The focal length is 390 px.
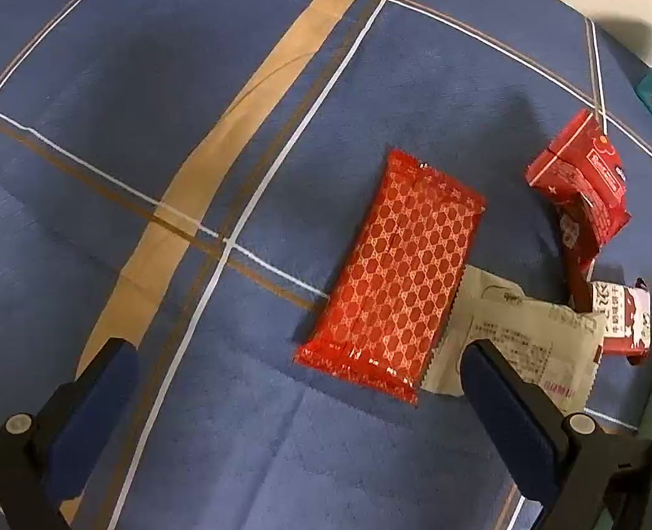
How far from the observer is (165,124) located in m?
0.20

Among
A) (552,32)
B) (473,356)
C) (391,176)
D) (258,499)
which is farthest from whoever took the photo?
(552,32)

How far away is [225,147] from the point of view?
0.20 meters

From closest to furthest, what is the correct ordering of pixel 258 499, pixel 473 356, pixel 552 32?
pixel 473 356, pixel 258 499, pixel 552 32

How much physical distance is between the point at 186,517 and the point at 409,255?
0.561 feet

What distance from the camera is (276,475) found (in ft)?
0.53

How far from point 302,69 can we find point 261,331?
0.16m

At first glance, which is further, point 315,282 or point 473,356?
point 315,282

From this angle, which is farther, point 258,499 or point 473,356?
point 258,499

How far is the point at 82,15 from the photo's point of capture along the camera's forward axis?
0.698ft

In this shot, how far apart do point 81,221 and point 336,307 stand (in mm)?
142

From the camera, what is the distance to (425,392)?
0.18m

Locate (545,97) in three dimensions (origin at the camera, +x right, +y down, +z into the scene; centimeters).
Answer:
(16.7, -12.0, 23.4)

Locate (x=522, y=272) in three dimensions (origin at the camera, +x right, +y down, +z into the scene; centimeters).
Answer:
(11.2, 0.6, 19.9)

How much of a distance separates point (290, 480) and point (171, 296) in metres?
0.10

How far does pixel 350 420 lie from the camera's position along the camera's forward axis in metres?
0.17

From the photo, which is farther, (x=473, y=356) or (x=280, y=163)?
(x=280, y=163)

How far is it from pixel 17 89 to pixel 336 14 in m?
0.24

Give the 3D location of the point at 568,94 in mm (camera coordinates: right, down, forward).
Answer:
(196, -128, 239)

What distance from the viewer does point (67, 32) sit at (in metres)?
0.21

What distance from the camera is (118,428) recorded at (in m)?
0.16

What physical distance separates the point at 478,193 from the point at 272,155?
4.64 inches

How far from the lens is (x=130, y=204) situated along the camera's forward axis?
183 millimetres
